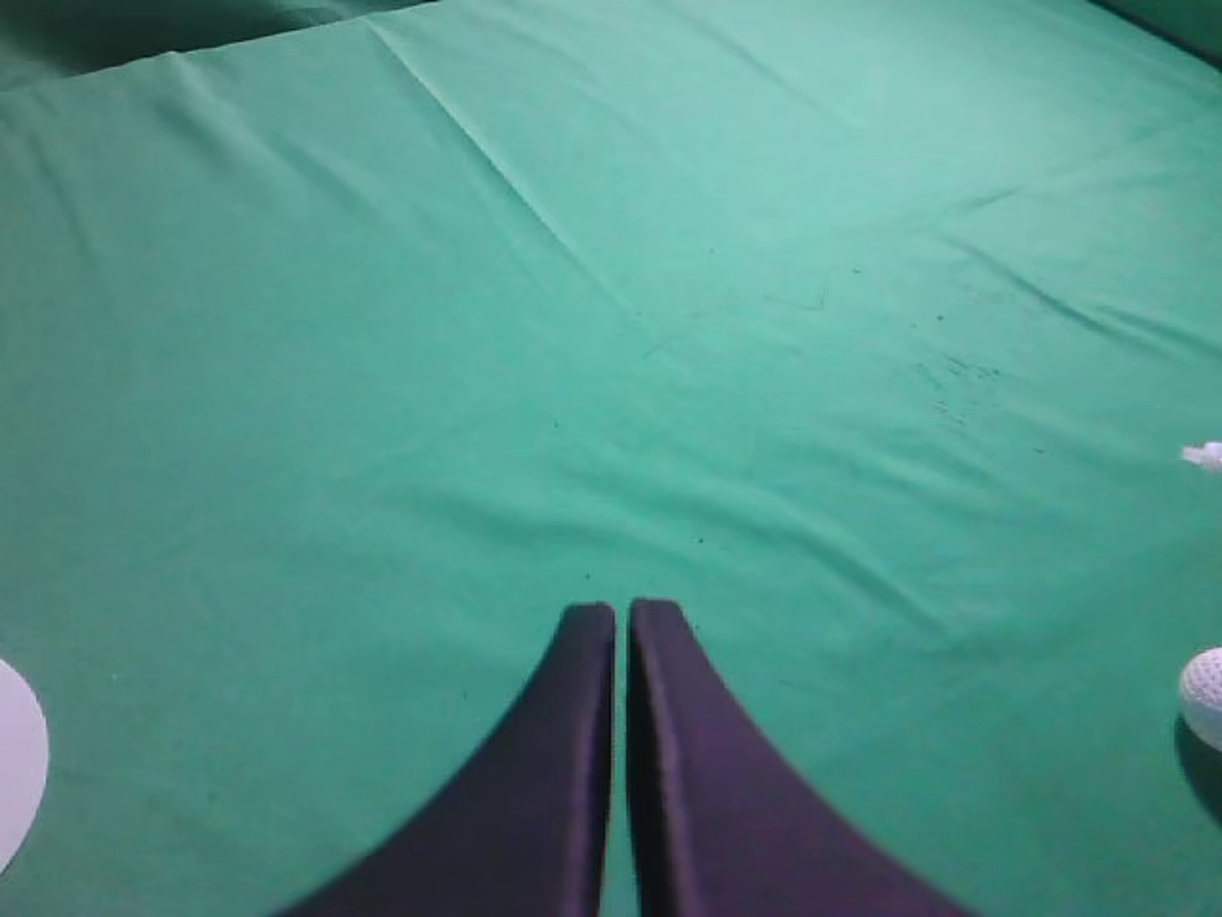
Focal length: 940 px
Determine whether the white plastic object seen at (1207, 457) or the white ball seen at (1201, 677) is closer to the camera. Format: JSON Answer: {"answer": "white ball"}
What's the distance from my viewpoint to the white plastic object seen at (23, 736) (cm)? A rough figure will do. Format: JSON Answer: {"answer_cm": 33}
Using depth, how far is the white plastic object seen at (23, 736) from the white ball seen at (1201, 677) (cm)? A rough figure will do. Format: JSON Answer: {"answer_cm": 43}
